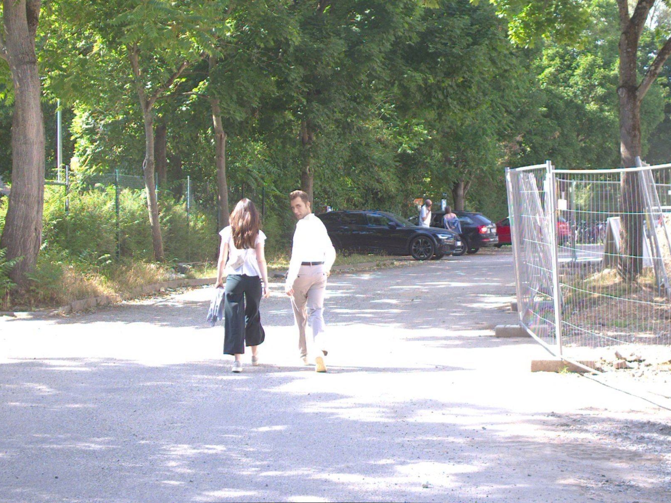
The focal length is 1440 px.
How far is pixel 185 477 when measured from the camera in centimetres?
850

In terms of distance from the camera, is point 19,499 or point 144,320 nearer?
point 19,499

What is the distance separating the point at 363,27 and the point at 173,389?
20.3m

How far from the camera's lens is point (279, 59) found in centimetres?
3085

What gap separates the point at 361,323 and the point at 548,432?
9.11 meters

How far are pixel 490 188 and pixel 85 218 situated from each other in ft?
138

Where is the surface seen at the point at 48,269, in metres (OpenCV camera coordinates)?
(-4.17, 0.26, 20.82)

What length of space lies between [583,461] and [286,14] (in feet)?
57.9

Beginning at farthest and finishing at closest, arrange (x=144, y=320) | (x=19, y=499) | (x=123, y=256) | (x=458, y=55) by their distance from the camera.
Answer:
(x=458, y=55) → (x=123, y=256) → (x=144, y=320) → (x=19, y=499)

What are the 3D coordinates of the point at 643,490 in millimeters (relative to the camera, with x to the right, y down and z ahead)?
(1780, 1373, 8337)

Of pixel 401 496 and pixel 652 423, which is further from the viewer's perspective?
pixel 652 423

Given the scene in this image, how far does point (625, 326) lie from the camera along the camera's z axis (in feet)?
60.4

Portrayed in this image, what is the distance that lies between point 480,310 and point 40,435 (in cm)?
1166

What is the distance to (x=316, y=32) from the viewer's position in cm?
3107

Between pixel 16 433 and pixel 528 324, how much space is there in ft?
32.8

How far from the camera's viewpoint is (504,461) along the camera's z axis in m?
9.12

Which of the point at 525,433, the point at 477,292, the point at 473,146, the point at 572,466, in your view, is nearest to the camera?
the point at 572,466

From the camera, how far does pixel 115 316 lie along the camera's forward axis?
66.6 ft

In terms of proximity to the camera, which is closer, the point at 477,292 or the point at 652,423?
the point at 652,423

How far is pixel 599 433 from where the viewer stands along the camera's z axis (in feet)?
33.6

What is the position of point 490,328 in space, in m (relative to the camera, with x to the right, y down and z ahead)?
(1.98, 0.98, 18.44)

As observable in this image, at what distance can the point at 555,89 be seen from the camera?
68338 millimetres

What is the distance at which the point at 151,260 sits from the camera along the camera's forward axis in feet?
83.9
